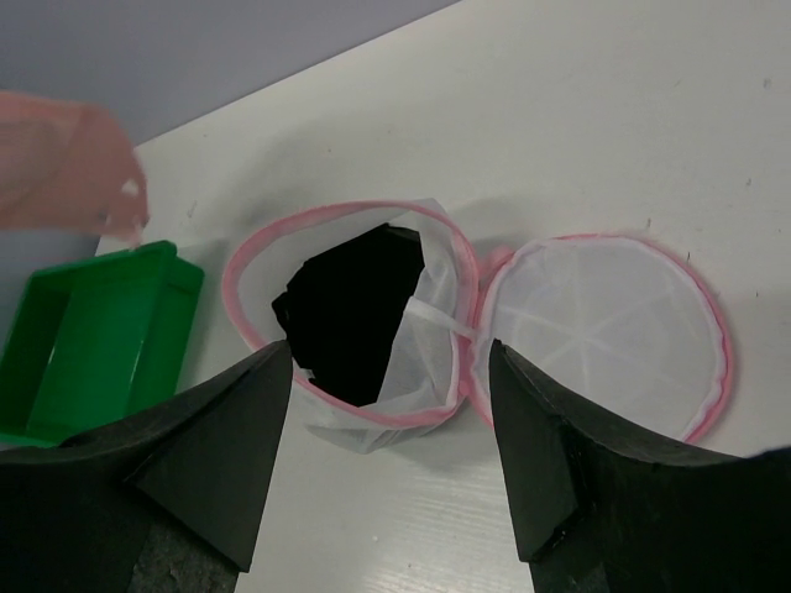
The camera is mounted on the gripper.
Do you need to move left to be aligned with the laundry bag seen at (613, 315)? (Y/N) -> N.
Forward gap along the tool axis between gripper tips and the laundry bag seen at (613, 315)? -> 11.7 centimeters.
